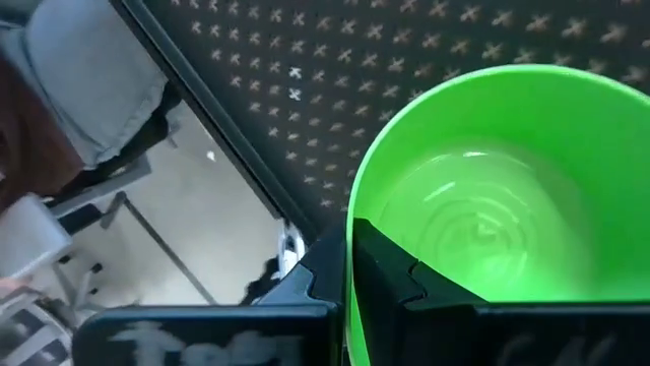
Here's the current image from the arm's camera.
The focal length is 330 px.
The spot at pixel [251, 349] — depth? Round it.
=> around 3 centimeters
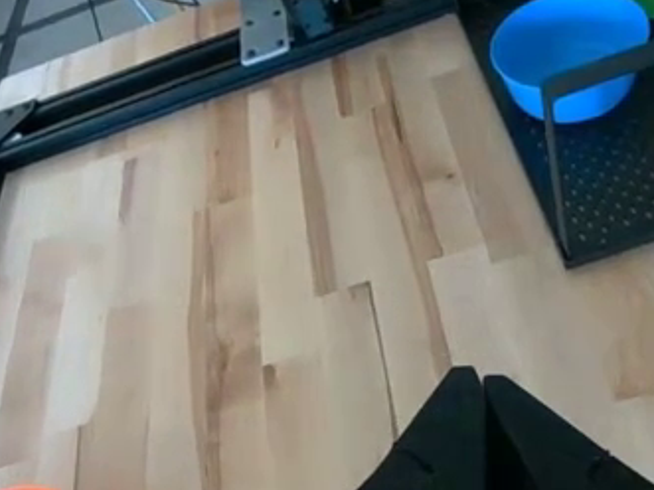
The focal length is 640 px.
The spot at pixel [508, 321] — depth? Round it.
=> around 41 centimeters
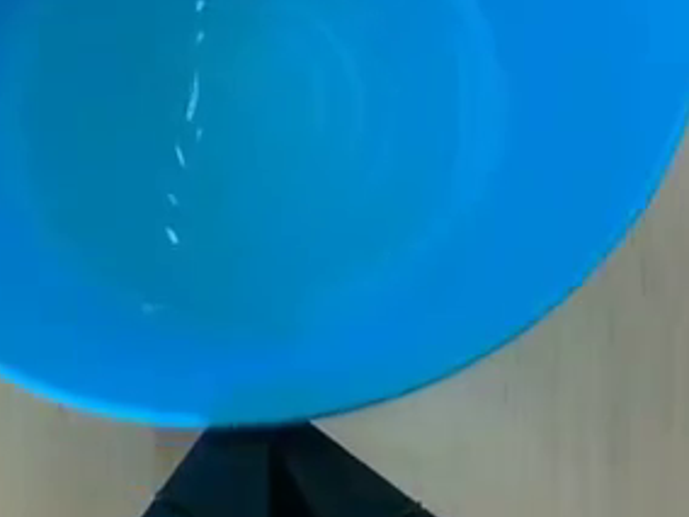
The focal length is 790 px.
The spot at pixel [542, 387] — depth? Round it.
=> around 14 centimeters
